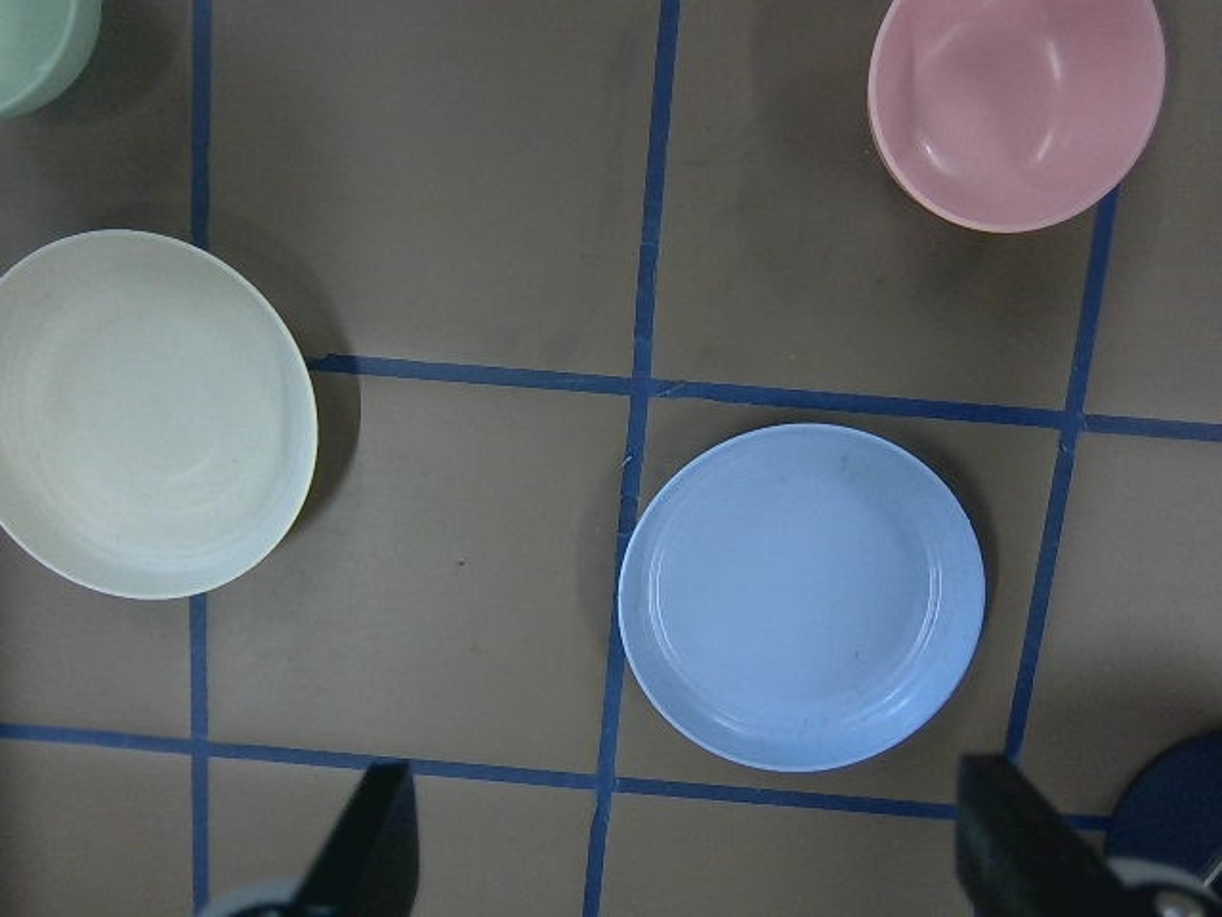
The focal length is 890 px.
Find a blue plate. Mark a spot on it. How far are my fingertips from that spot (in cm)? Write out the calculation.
Where the fingertips would meet: pixel (680, 778), depth ≈ 16.0 cm
Blue plate: pixel (802, 597), depth ≈ 51.1 cm
Forward = object depth − fingertip depth = 51.1 − 16.0 = 35.1 cm
Right of the fingertips ≈ 9.6 cm
Down from the fingertips ≈ 2.2 cm
Distance = √(forward² + right² + down²) = √(35.1² + 9.6² + 2.2²) = 36.5 cm
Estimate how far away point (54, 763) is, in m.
0.547
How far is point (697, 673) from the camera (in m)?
0.517
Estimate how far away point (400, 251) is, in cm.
48.5
